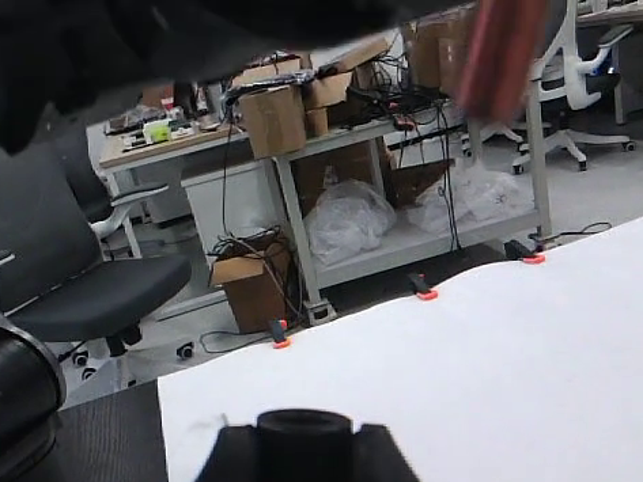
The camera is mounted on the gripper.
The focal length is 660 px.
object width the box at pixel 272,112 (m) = 0.19
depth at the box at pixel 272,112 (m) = 2.13
